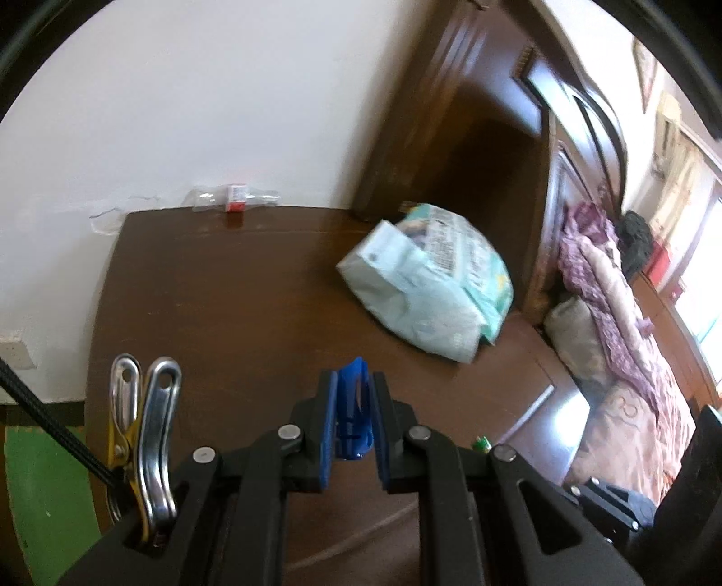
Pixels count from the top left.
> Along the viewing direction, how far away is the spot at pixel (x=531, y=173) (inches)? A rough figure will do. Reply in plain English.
Looks like 11 inches.
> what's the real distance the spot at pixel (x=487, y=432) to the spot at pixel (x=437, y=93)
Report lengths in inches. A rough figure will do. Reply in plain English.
I'd say 14 inches.
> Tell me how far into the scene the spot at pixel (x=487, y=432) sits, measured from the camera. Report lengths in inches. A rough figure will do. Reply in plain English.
It's 7 inches away.
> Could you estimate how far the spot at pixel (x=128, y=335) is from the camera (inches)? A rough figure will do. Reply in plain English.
That's 5 inches.
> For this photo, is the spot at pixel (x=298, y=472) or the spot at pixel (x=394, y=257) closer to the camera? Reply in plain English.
Going with the spot at pixel (x=298, y=472).
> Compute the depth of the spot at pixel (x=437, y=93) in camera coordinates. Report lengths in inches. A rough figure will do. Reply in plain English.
About 9 inches.
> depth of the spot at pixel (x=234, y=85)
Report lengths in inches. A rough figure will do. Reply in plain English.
Looks like 7 inches.
